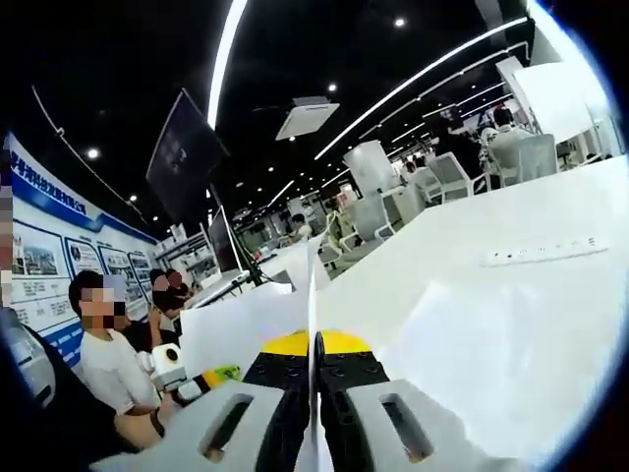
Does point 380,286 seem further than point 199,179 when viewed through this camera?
No

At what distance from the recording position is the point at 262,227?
4.905m

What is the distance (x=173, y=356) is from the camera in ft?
0.755

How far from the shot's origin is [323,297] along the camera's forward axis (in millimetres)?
571

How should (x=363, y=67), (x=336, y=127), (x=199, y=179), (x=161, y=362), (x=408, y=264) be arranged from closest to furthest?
(x=161, y=362) → (x=408, y=264) → (x=199, y=179) → (x=363, y=67) → (x=336, y=127)

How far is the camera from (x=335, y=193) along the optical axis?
17.194 feet

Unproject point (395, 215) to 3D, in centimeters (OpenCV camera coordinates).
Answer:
(151.6, -43.1, 367.5)

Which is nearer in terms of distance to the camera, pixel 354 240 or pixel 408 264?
pixel 408 264

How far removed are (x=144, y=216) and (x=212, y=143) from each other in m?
4.644

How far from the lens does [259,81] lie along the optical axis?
208.4 centimetres

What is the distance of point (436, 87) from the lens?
3387 millimetres

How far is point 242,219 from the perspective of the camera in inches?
188.50

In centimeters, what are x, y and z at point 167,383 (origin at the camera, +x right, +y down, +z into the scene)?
(-22.0, 21.7, 19.0)

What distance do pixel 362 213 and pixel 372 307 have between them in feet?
7.502

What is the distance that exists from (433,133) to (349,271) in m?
2.478

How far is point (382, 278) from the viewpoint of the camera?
50.1 centimetres

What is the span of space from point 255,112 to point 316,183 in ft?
8.681

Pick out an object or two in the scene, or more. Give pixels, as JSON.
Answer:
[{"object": "papers", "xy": [312, 296]}, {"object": "white table", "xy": [511, 296]}, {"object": "white power strip", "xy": [543, 252]}]
